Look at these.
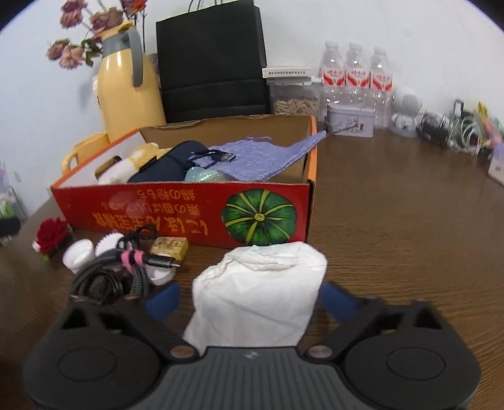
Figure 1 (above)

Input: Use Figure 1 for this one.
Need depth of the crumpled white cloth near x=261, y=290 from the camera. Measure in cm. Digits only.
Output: 13.3
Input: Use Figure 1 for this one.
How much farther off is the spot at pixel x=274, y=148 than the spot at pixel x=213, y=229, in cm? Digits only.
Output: 5.5
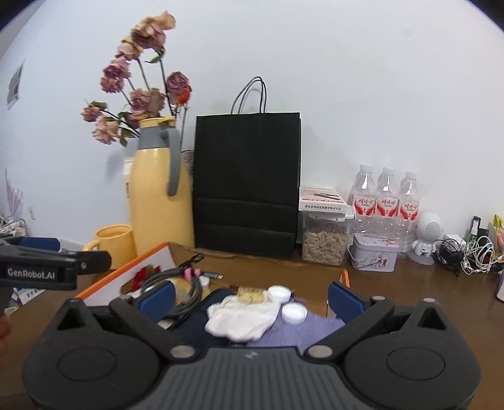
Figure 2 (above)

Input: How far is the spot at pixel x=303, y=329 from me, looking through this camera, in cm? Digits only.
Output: 24.0
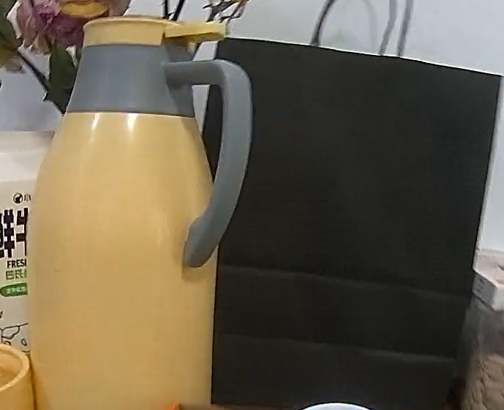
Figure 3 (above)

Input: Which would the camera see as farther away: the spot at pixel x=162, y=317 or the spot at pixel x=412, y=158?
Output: spot at pixel x=412, y=158
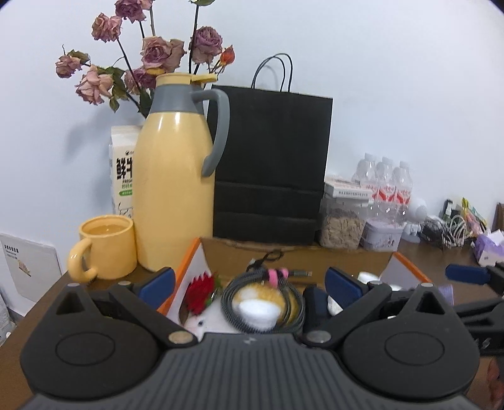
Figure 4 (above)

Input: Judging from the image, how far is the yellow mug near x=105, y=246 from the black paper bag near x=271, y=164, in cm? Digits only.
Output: 34.2
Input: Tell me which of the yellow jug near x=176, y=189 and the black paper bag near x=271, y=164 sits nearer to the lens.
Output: yellow jug
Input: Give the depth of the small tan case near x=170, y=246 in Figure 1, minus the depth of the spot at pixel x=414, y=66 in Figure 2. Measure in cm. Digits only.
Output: -20.4
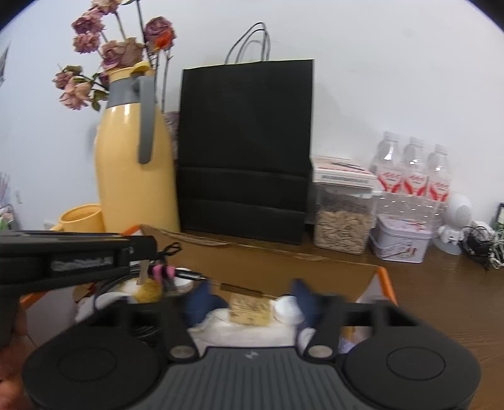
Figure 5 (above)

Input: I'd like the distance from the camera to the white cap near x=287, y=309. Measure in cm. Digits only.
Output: 17.9
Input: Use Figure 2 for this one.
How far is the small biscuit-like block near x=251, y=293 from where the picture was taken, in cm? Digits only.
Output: 28.5
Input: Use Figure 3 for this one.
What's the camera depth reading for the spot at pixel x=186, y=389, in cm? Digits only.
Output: 35.9
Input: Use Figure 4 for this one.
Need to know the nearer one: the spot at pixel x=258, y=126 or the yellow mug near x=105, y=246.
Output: yellow mug near x=105, y=246
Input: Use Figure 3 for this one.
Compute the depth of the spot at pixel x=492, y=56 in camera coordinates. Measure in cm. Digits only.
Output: 54.9
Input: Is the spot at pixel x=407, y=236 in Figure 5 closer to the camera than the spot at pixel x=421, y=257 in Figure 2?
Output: yep
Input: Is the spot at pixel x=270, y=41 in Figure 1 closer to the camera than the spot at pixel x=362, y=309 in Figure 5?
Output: nope
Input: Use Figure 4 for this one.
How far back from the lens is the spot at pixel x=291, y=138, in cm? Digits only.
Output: 45.8
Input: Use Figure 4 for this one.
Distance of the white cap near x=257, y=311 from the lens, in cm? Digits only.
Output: 21.6
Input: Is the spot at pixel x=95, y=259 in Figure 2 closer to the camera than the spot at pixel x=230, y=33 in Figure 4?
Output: yep
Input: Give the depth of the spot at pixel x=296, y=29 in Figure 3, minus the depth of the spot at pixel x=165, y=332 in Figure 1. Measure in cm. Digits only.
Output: 49.5
